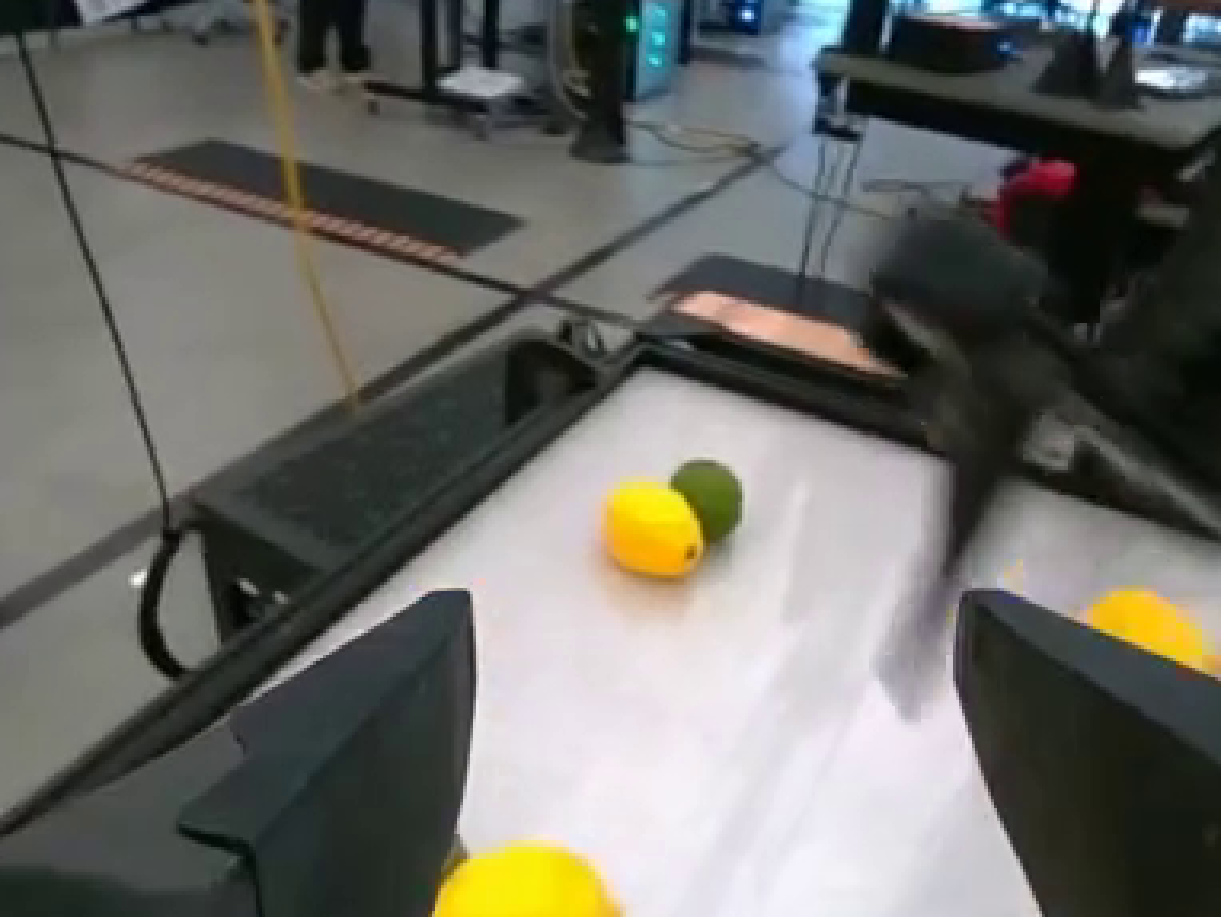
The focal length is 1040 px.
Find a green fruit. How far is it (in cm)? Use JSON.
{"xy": [701, 480], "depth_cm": 63.0}
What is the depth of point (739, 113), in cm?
470.8
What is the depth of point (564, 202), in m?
3.542
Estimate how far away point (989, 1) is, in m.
1.277
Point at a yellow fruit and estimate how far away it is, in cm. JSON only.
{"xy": [653, 522], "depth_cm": 59.5}
